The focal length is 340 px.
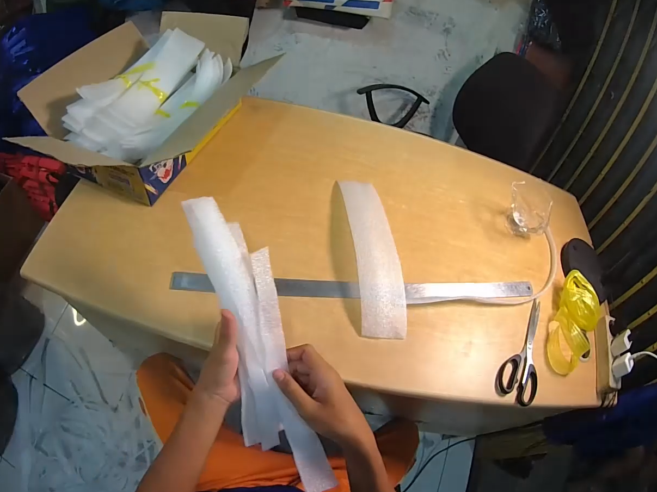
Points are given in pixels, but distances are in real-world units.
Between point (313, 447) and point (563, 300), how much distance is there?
0.545 m

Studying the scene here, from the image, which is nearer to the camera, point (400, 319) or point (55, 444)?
point (400, 319)

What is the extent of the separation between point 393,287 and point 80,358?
4.086 ft

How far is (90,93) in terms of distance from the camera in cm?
42.3

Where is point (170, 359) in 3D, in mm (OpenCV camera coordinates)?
(-329, 249, 633)

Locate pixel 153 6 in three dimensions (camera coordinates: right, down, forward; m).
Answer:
(-0.699, -1.070, 1.046)

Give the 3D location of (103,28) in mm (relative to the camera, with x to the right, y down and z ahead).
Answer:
(-1062, -1130, 1142)

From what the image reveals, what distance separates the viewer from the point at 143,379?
595 mm

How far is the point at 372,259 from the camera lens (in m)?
0.499

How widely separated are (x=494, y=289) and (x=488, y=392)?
0.601 ft

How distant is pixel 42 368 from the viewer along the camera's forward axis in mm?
915

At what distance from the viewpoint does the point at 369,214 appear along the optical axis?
0.554m

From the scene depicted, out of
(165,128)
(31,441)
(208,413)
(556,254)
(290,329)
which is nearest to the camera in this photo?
(208,413)

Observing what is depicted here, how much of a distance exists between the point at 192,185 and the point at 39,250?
30.7cm

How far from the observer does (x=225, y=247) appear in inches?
13.24

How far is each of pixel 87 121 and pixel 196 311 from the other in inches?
15.43

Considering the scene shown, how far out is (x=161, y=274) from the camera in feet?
1.480

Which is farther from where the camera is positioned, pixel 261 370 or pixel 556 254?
pixel 556 254

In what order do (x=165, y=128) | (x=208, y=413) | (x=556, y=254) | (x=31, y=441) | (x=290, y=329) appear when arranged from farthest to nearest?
1. (x=31, y=441)
2. (x=556, y=254)
3. (x=165, y=128)
4. (x=290, y=329)
5. (x=208, y=413)

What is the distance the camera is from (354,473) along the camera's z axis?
0.333 m

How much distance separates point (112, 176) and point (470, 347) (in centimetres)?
65.7

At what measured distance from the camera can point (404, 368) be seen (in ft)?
1.443

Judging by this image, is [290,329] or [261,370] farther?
[290,329]
